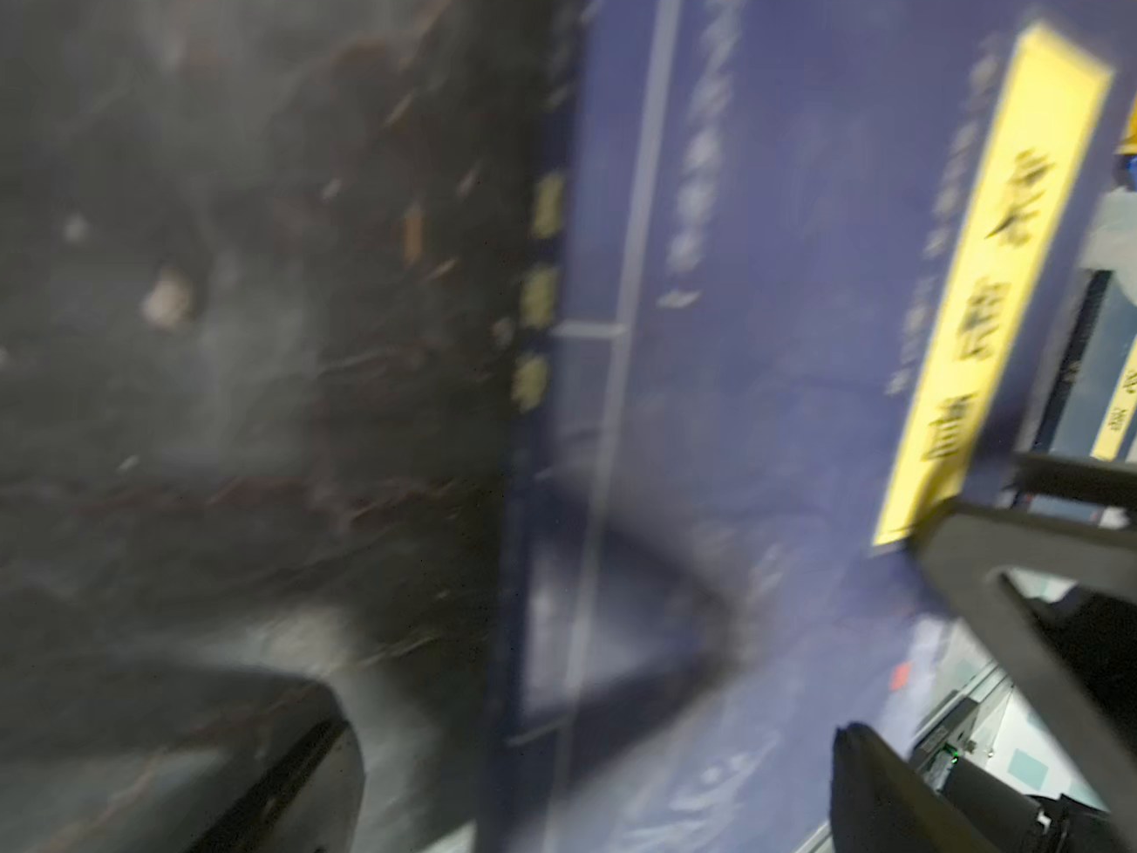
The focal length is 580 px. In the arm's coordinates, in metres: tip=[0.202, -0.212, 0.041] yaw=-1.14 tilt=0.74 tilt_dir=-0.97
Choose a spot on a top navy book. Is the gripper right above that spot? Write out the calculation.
Top navy book: at (785, 280)
Spot straight below the gripper: (487, 656)
Error right in the image ≈ 0.028 m
Error up in the image ≈ 0.070 m
Image right, in the arm's axes = (cos(yaw), sin(yaw)) = (cos(-1.14), sin(-1.14)) = (0.418, -0.909)
Image up, in the arm's axes = (-sin(yaw), cos(yaw)) = (0.909, 0.418)
Move = error right × image right + error up × image up = 0.028 × (0.418, -0.909) + 0.070 × (0.909, 0.418) = (0.075, 0.004) m
New position = tip + move = (0.202, -0.212) + (0.075, 0.004) = (0.277, -0.208) m
Distance to move = √(0.075² + 0.004²) = 0.075 m
Lined up (within 0.02 m)? 0.075 ≥ 0.02, so no
